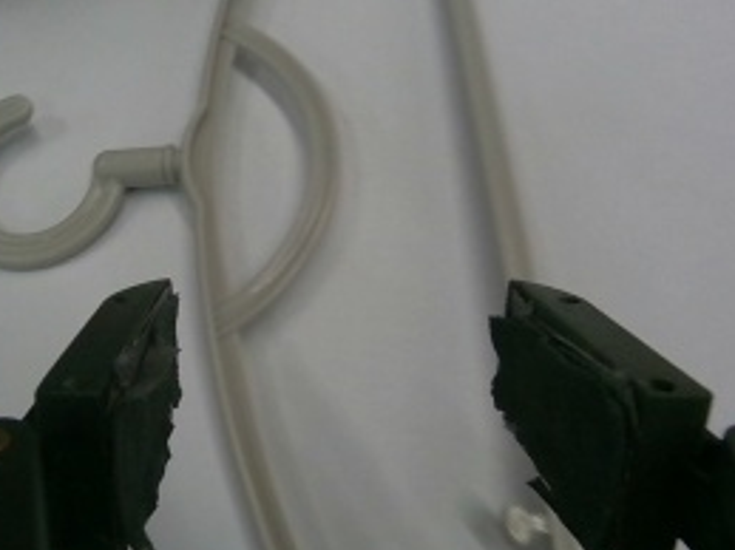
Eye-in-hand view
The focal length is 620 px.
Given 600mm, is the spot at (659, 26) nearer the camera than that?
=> yes
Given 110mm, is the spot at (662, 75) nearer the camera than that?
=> no
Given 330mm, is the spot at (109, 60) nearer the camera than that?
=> yes
